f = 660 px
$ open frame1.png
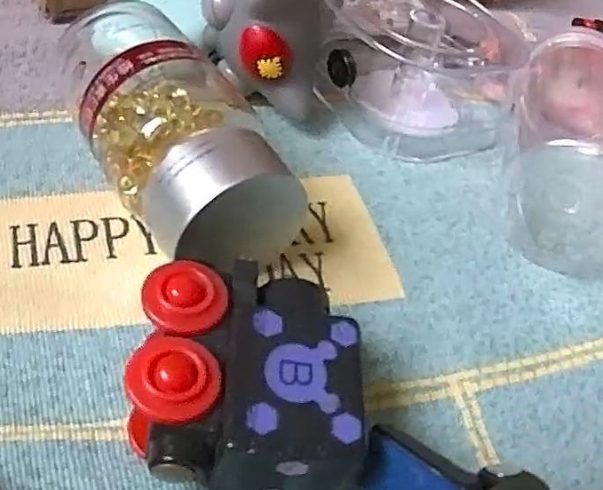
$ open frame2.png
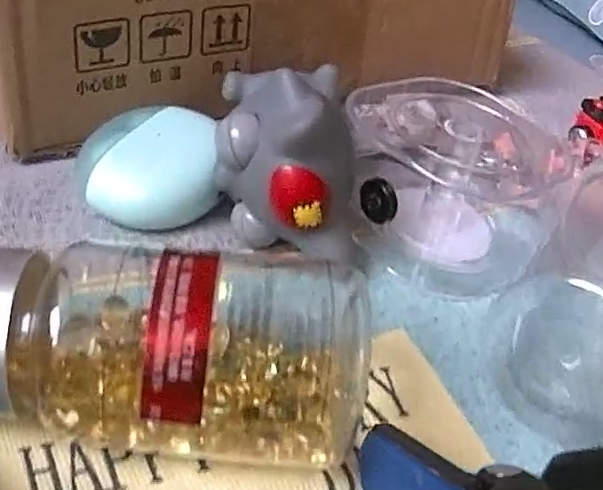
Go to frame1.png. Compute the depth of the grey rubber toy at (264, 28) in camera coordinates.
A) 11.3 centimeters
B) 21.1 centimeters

B

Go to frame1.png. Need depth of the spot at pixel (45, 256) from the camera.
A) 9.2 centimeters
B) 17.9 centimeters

B

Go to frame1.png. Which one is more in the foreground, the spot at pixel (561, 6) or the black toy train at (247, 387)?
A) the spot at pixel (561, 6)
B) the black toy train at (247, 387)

B

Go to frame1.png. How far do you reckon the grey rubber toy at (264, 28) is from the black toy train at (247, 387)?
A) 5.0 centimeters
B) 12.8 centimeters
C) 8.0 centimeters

B

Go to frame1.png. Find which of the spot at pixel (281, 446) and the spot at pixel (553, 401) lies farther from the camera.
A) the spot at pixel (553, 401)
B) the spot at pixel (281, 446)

A

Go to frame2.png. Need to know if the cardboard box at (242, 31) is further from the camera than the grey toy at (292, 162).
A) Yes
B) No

A

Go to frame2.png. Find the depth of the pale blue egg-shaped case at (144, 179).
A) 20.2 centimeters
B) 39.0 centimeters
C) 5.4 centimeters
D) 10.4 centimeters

A

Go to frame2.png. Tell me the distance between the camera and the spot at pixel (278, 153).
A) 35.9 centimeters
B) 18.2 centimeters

B

